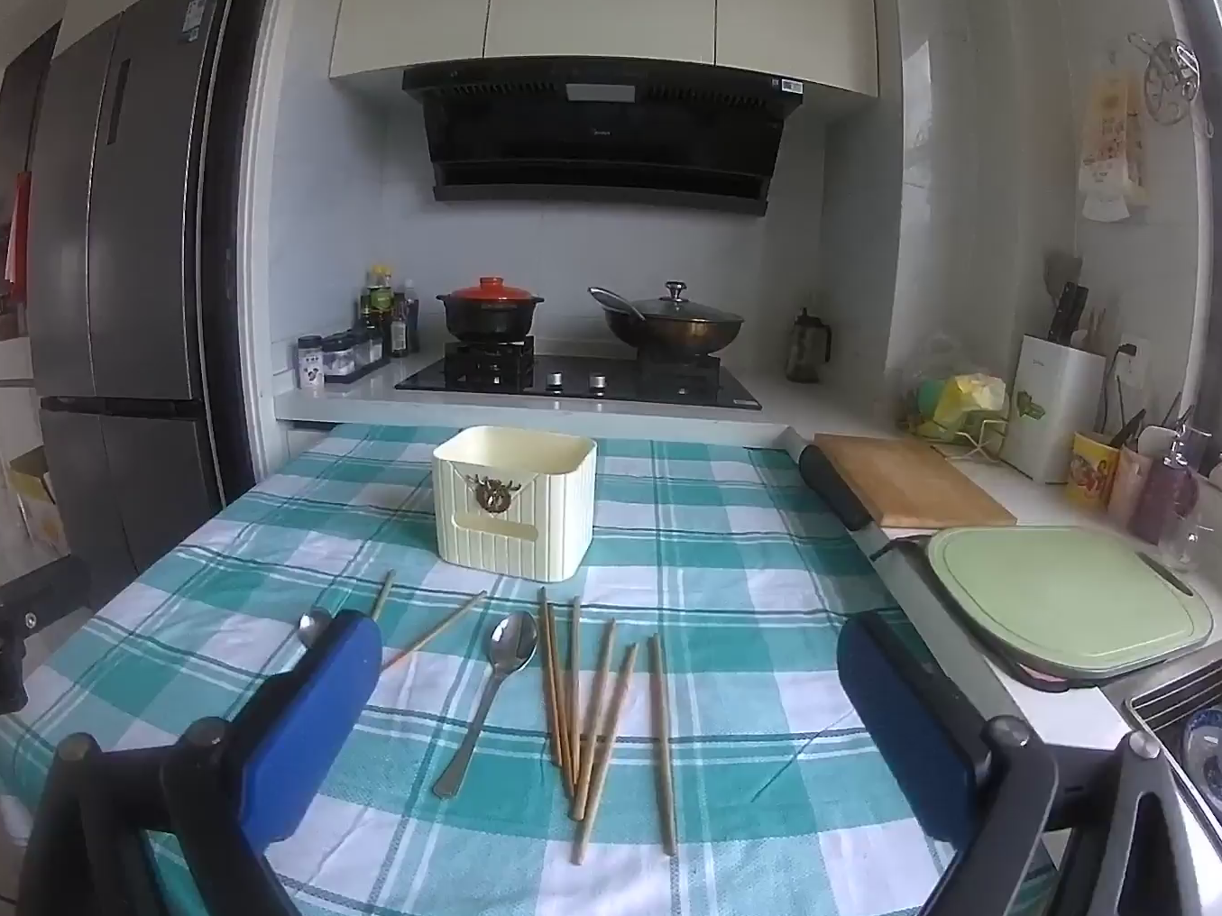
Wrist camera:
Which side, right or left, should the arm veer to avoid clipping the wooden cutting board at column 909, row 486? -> Left
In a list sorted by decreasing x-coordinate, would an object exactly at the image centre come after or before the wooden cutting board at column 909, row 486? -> After
